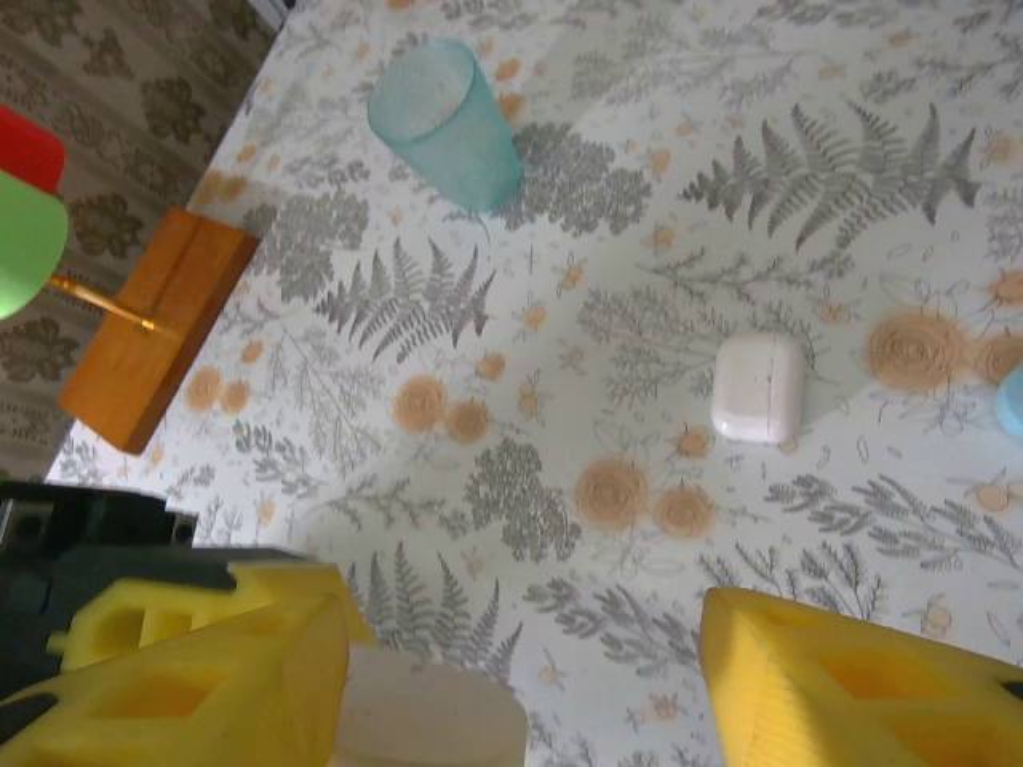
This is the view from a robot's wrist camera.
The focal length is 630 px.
Checking the closed white case at [758, 385] against the lid at [424, 719], the one with less depth is the lid.
